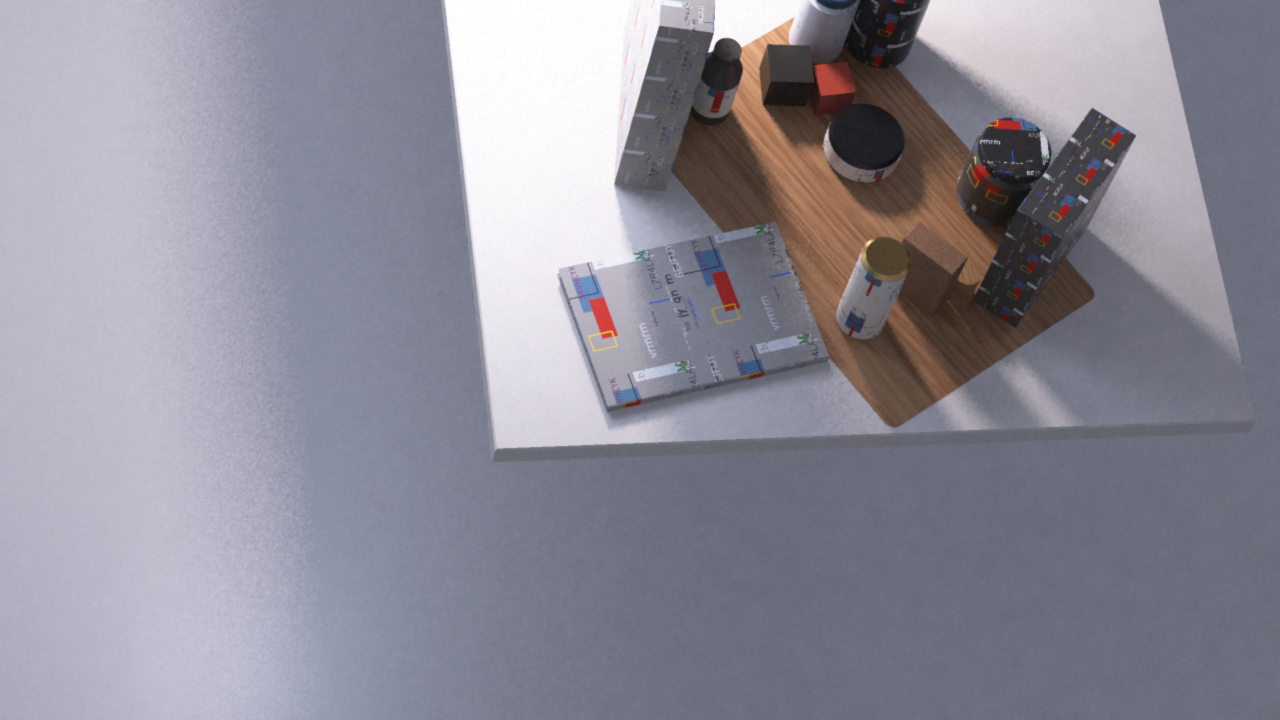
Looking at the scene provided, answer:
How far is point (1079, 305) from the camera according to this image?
11.757 ft

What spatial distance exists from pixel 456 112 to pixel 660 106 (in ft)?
0.89

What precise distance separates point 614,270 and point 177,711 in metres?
0.90

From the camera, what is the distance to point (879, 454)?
4.33 meters

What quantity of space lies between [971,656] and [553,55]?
1052 millimetres

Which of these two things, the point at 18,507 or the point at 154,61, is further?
the point at 154,61

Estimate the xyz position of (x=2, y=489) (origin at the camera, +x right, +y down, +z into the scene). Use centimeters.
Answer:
(-79.1, 16.1, 411.6)

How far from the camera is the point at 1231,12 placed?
187.60 inches

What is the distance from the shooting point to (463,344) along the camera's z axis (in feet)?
14.15

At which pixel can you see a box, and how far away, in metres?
[1053,217], 3.401 metres

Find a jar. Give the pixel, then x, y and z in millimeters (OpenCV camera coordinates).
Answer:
[1002,170], at (386, -202, 3529)

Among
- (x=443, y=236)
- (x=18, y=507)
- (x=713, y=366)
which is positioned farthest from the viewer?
(x=443, y=236)

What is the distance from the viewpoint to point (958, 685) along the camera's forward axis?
419.0cm

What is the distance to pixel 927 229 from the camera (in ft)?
11.44

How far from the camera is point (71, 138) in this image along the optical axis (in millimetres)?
4369

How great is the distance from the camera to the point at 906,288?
139.35 inches

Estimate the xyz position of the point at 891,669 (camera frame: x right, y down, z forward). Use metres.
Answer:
(0.317, 0.391, 4.186)

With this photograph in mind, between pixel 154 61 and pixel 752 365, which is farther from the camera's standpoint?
pixel 154 61

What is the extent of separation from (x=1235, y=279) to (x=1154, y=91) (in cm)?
86.8
